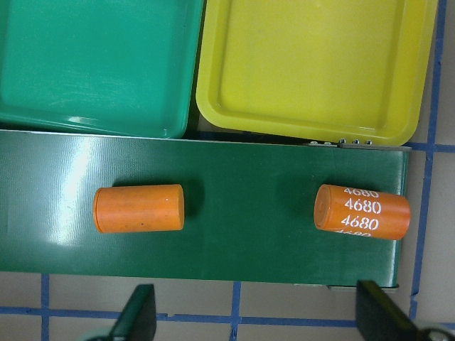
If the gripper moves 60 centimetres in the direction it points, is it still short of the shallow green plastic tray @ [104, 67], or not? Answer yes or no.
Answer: no
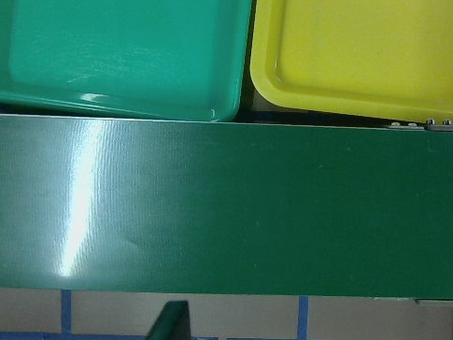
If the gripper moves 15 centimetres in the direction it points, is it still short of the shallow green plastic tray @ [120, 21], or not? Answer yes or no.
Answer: yes
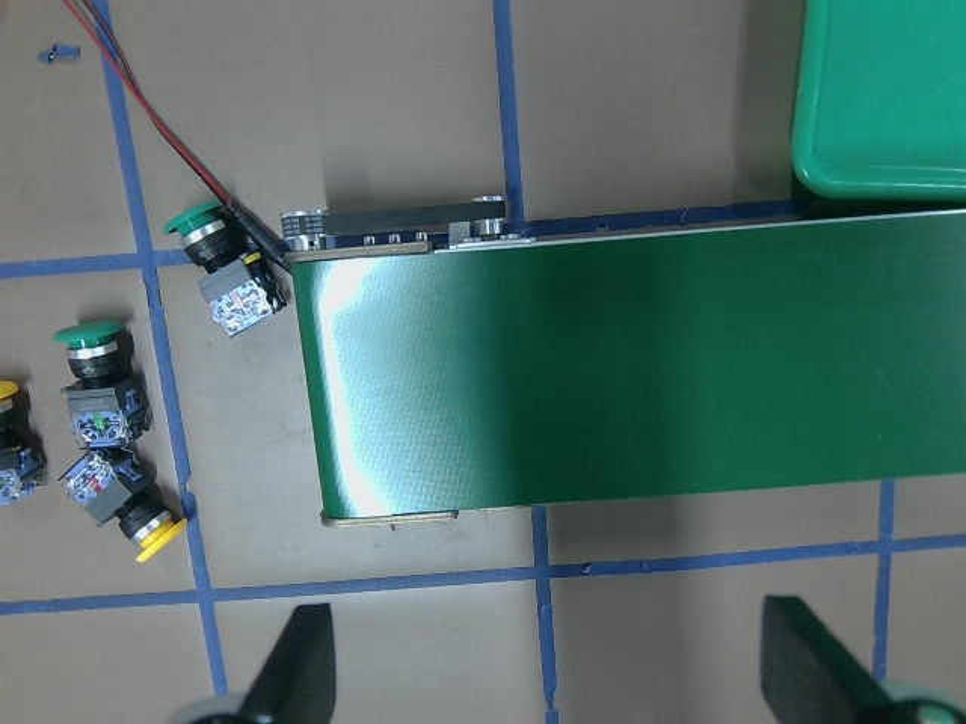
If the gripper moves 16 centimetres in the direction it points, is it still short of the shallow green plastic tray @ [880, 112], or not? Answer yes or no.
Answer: yes
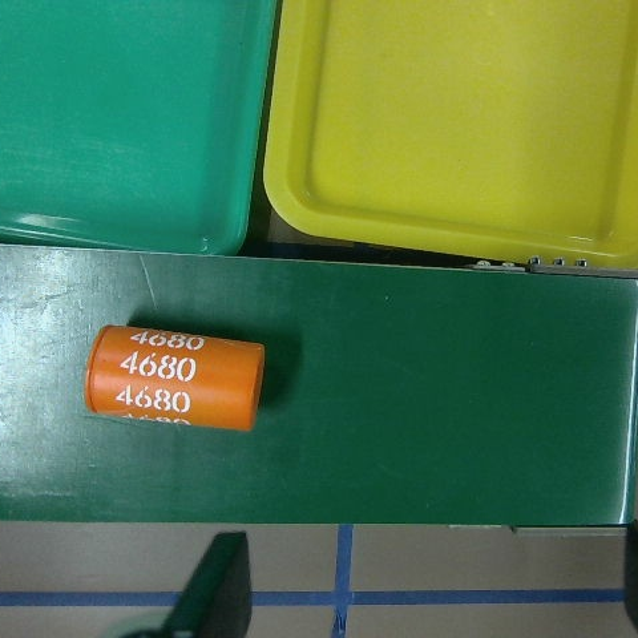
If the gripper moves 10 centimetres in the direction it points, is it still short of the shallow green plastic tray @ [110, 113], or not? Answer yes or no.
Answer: yes
